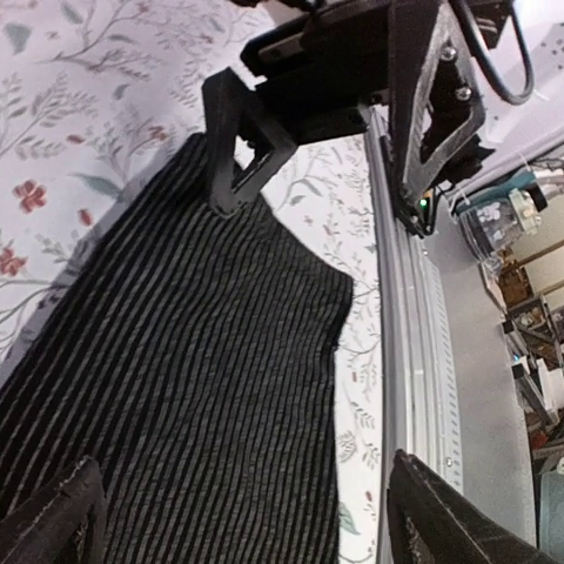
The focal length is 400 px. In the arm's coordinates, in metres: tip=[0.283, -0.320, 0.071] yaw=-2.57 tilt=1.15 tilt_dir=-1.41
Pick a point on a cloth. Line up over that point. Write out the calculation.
Cloth: at (200, 317)
Where the gripper would land: (134, 479)
Gap right in the picture: about 0.028 m
Gap up in the picture: about 0.079 m
Picture right, in the arm's axes = (cos(yaw), sin(yaw)) = (cos(-2.57), sin(-2.57)) = (-0.841, -0.541)
Picture up, in the arm's axes = (-sin(yaw), cos(yaw)) = (0.541, -0.841)
Move = gap right * picture right + gap up * picture up = 0.028 * (-0.841, -0.541) + 0.079 * (0.541, -0.841) = (0.019, -0.082) m
Goal = tip + move = (0.283, -0.320) + (0.019, -0.082) = (0.302, -0.402) m
Length of the move = sqrt(0.019^2 + (-0.082)^2) = 0.084 m
Lined up already (within 0.02 m)? 0.084 >= 0.02, so no
